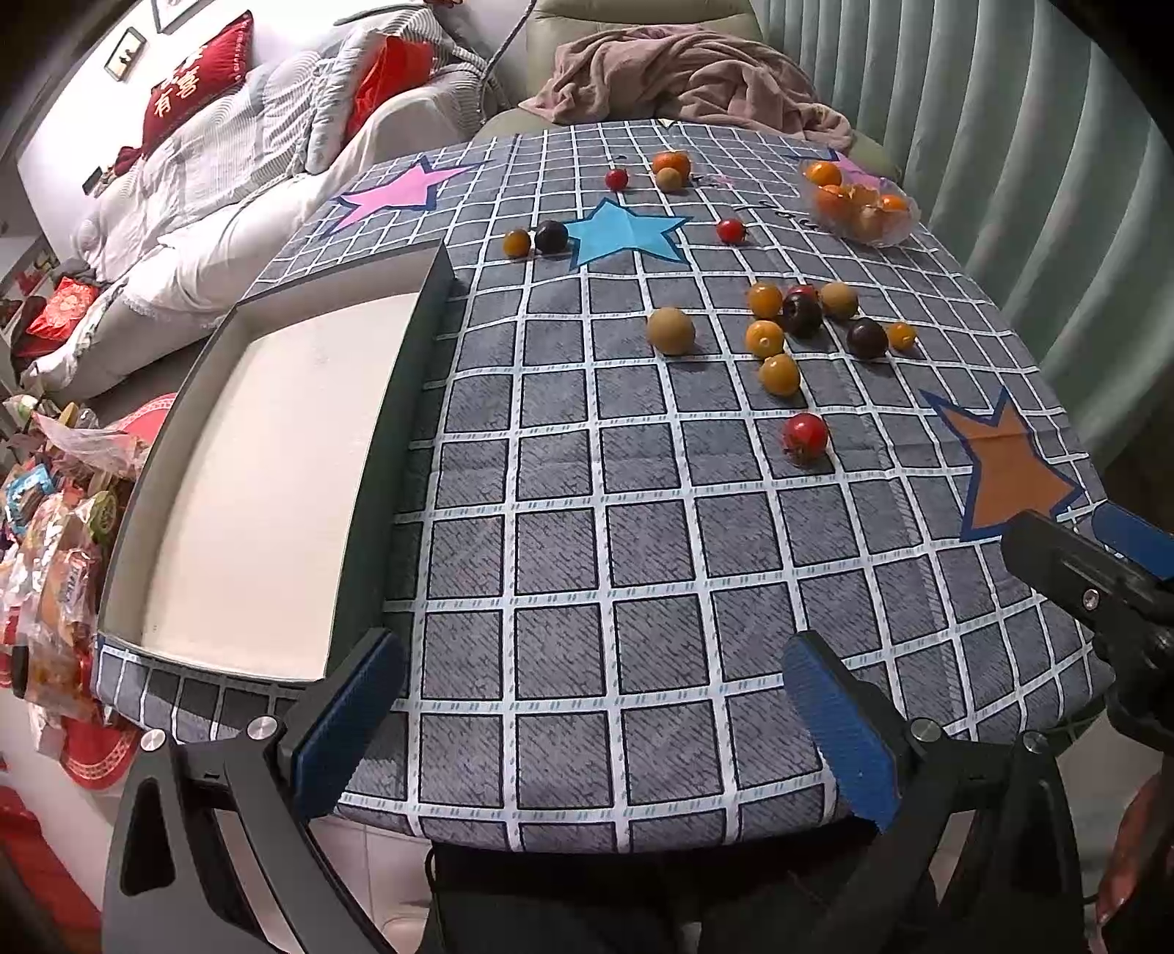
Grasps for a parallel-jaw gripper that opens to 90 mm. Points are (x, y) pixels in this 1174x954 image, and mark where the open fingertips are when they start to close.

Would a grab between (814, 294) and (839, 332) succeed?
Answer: No

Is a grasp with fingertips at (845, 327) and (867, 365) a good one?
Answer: Yes

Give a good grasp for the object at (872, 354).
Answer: [[838, 329], [892, 361]]

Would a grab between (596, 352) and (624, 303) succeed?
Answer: No

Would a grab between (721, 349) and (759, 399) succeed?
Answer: No

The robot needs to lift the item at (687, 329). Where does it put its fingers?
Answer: [[608, 326], [732, 357]]

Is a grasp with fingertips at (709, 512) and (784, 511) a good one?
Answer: No

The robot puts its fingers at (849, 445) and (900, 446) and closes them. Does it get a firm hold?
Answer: No

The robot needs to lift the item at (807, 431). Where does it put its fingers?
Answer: [[763, 421], [839, 466]]

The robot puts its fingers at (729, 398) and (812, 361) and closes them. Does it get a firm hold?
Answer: Yes

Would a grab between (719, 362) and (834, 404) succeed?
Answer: Yes

